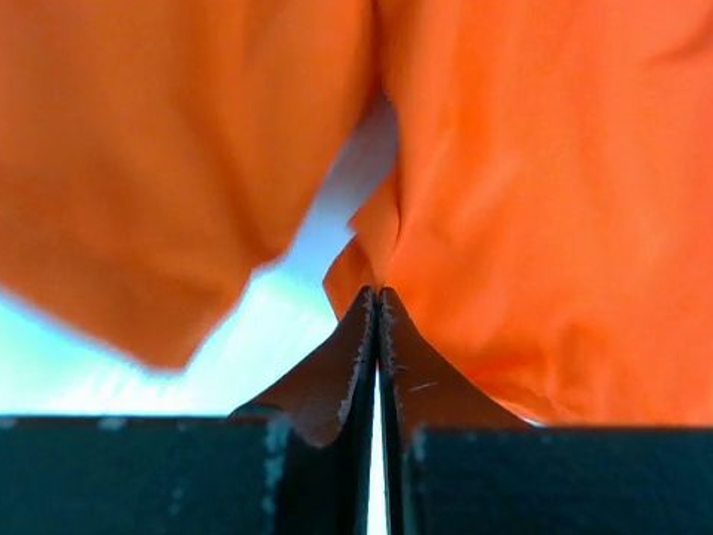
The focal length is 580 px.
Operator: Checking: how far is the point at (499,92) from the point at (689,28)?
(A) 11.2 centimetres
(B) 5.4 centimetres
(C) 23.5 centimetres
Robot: A
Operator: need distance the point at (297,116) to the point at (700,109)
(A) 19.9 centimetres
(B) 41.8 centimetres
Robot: A
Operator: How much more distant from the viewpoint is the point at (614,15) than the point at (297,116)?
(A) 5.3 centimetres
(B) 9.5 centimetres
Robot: A
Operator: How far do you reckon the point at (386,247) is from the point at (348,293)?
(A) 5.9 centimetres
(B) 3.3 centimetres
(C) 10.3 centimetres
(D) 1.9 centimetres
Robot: D
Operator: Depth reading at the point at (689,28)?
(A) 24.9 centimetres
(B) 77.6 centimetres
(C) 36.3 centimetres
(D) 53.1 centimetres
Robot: A
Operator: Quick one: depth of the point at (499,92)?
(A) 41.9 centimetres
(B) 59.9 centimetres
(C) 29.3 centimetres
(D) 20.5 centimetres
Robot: D
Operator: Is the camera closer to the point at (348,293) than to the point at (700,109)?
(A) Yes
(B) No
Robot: A
